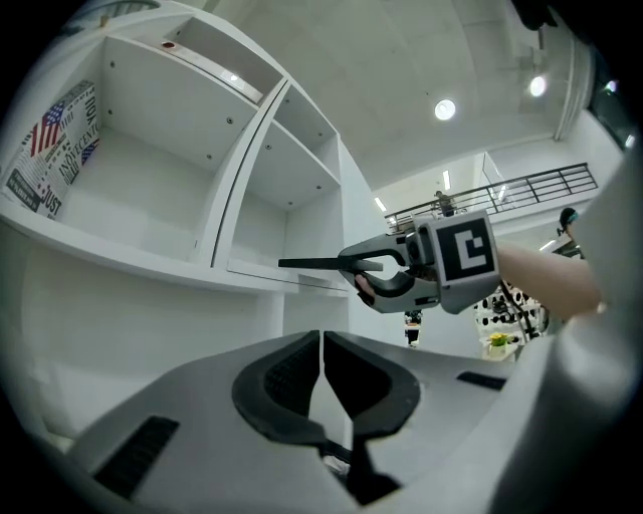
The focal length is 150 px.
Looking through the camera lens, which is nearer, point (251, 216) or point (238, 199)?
point (238, 199)

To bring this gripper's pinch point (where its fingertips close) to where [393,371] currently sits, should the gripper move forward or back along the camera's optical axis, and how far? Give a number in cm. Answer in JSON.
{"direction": "back", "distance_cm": 5.6}

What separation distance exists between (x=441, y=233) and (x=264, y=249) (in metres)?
0.462

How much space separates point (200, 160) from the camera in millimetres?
300

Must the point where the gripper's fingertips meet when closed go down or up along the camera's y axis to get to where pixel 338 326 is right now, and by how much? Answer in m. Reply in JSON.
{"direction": "down", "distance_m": 0.116}

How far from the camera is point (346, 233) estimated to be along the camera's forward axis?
39.7 centimetres

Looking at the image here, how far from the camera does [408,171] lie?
166.13 inches

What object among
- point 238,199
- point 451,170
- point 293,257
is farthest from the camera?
point 451,170

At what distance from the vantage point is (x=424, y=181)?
4.503m

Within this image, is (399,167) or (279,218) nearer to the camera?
(279,218)

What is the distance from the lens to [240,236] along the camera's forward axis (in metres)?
0.410

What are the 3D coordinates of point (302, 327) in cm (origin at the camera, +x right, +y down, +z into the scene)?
(-5.5, 20.5, 41.2)

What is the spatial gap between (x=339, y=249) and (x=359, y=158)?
5.035 m

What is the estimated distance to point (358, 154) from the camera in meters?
4.074

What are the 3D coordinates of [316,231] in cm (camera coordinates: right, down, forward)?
(-1.5, -7.7, 44.7)

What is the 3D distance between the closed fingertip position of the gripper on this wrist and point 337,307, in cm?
26.3

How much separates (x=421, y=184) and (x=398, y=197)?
0.982 m

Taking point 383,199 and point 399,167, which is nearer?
point 399,167

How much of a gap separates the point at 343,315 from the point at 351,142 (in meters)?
4.928

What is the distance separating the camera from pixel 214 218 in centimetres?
14.9

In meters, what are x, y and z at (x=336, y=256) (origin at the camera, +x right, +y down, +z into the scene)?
(0.036, -0.001, 0.381)

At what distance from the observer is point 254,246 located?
44.3cm

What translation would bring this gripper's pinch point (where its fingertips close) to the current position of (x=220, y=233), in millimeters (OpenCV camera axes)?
(-124, -80, 43)

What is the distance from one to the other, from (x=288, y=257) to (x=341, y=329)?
0.285 metres

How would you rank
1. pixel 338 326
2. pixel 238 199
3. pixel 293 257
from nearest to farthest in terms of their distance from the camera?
pixel 238 199 < pixel 338 326 < pixel 293 257

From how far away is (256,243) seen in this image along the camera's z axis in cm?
45.0

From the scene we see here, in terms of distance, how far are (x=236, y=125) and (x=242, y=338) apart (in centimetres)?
54.3
